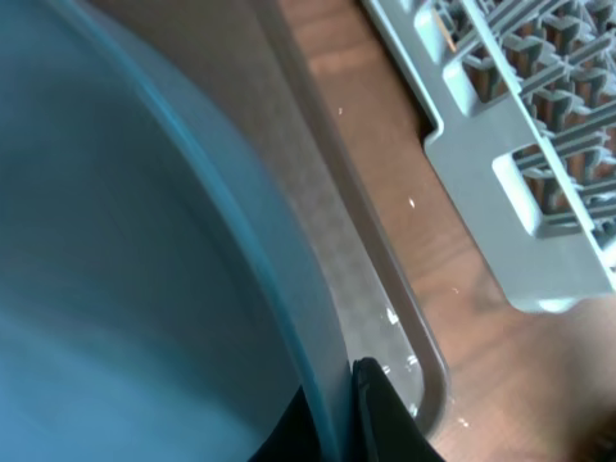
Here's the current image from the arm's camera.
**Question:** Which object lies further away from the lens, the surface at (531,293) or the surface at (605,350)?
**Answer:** surface at (605,350)

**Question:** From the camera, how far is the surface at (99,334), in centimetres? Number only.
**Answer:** 14.1

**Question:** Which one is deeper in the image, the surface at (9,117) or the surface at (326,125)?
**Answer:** surface at (326,125)

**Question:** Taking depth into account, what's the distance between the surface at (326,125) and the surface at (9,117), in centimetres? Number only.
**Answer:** 21.6

